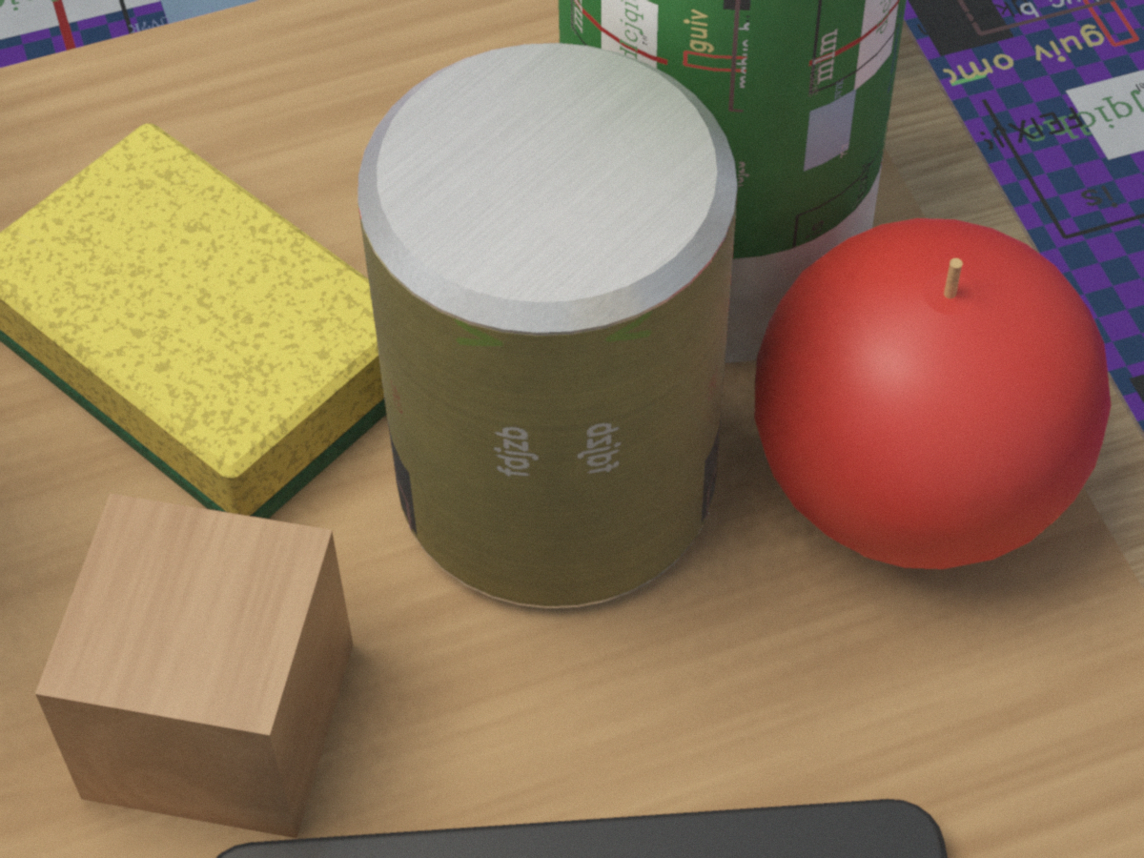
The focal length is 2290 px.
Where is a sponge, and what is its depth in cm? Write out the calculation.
Location: (194, 324)
Edges: (45, 198), (351, 445)
Size in the image = sqrt((351 - 45)^2 + (445 - 198)^2) = 393 px
Actual size ≈ 9.6 cm
Distance from the camera = focal length * actual size / size in the image = 2290 * 9.6 / 393 = 55.9 cm
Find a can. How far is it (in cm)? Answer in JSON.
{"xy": [551, 316], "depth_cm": 42.5}
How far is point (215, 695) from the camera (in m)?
0.449
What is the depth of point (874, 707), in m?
0.499
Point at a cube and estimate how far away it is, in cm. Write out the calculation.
Location: (199, 664)
Edges: (167, 815), (222, 512)
Size in the image = sqrt((222 - 167)^2 + (815 - 512)^2) = 308 px
Actual size ≈ 6.7 cm
Distance from the camera = focal length * actual size / size in the image = 2290 * 6.7 / 308 = 49.8 cm
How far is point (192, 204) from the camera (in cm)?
54.8
